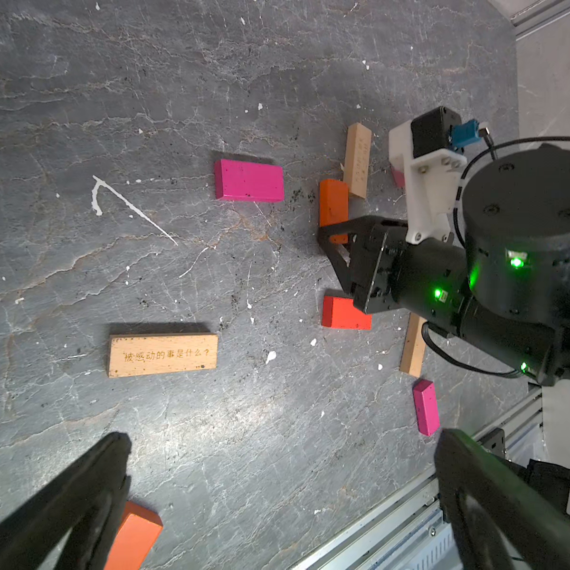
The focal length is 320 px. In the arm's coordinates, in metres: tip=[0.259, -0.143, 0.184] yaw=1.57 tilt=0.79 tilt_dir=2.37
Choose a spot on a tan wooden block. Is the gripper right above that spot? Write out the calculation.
Tan wooden block: at (150, 353)
Where the gripper would land: (155, 363)
Error right in the image ≈ -0.003 m
Error up in the image ≈ 0.007 m
Image right, in the arm's axes = (cos(yaw), sin(yaw)) = (cos(1.57), sin(1.57)) = (0.001, 1.000)
Image up, in the arm's axes = (-sin(yaw), cos(yaw)) = (-1.000, 0.001)
Move = error right × image right + error up × image up = -0.003 × (0.001, 1.000) + 0.007 × (-1.000, 0.001) = (-0.007, -0.003) m
Target = tip + move = (0.259, -0.143) + (-0.007, -0.003) = (0.252, -0.146) m
Distance to move = √((-0.007)² + (-0.003)²) = 0.008 m
Lined up (within 0.02 m)? 0.008 < 0.02, so yes
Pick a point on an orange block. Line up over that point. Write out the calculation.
Orange block: at (141, 523)
Where the gripper would land: (155, 363)
Error right in the image ≈ -0.006 m
Error up in the image ≈ -0.101 m
Image right, in the arm's axes = (cos(yaw), sin(yaw)) = (cos(1.57), sin(1.57)) = (0.001, 1.000)
Image up, in the arm's axes = (-sin(yaw), cos(yaw)) = (-1.000, 0.001)
Move = error right × image right + error up × image up = -0.006 × (0.001, 1.000) + (-0.101) × (-1.000, 0.001) = (0.101, -0.006) m
Target = tip + move = (0.259, -0.143) + (0.101, -0.006) = (0.360, -0.149) m
Distance to move = √(0.101² + (-0.006)²) = 0.101 m
Lined up before moving (within 0.02 m)? 0.101 ≥ 0.02, so no
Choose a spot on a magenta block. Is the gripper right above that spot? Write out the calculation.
Magenta block: at (245, 181)
Where the gripper would land: (155, 363)
Error right in the image ≈ 0.067 m
Error up in the image ≈ 0.133 m
Image right, in the arm's axes = (cos(yaw), sin(yaw)) = (cos(1.57), sin(1.57)) = (0.001, 1.000)
Image up, in the arm's axes = (-sin(yaw), cos(yaw)) = (-1.000, 0.001)
Move = error right × image right + error up × image up = 0.067 × (0.001, 1.000) + 0.133 × (-1.000, 0.001) = (-0.133, 0.067) m
Target = tip + move = (0.259, -0.143) + (-0.133, 0.067) = (0.126, -0.076) m
Distance to move = √((-0.133)² + 0.067²) = 0.149 m
Lined up (within 0.02 m)? 0.149 ≥ 0.02, so no
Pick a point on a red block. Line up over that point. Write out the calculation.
Red block: at (340, 313)
Where the gripper would land: (155, 363)
Error right in the image ≈ 0.180 m
Error up in the image ≈ 0.026 m
Image right, in the arm's axes = (cos(yaw), sin(yaw)) = (cos(1.57), sin(1.57)) = (0.001, 1.000)
Image up, in the arm's axes = (-sin(yaw), cos(yaw)) = (-1.000, 0.001)
Move = error right × image right + error up × image up = 0.180 × (0.001, 1.000) + 0.026 × (-1.000, 0.001) = (-0.026, 0.180) m
Target = tip + move = (0.259, -0.143) + (-0.026, 0.180) = (0.233, 0.037) m
Distance to move = √((-0.026)² + 0.180²) = 0.182 m
Lined up before moving (within 0.02 m)? 0.182 ≥ 0.02, so no
